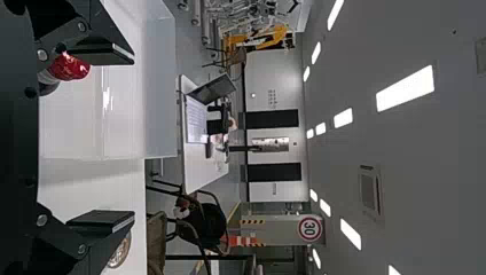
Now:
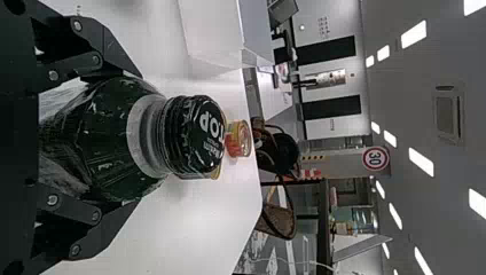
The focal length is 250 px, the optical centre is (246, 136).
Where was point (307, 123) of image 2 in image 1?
[251, 185]
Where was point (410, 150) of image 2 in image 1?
[342, 221]
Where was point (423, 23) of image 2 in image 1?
[350, 110]
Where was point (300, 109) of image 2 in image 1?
[245, 170]
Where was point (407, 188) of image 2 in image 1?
[339, 259]
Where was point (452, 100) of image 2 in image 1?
[372, 179]
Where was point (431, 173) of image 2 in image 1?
[359, 246]
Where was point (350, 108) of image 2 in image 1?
[291, 174]
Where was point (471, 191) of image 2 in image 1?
[390, 268]
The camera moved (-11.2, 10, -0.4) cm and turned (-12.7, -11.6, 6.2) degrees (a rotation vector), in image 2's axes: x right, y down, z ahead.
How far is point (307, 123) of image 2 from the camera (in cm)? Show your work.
In image 1: (251, 185)
Lens distortion: small
With the camera's turn undone = (251, 185) rotated by (12.7, 11.6, -6.2) degrees = (304, 126)
Parallax in x = 304 - 307 = -3 px, too small to triangulate
Depth by eye ≈ 746.6 cm
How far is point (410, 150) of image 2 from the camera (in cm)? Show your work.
In image 1: (342, 221)
Lens distortion: small
With the camera's turn undone = (342, 221) rotated by (12.7, 11.6, -6.2) degrees = (406, 154)
Parallax in x = 406 - 410 = -4 px, too small to triangulate
Depth by eye ≈ 490.2 cm
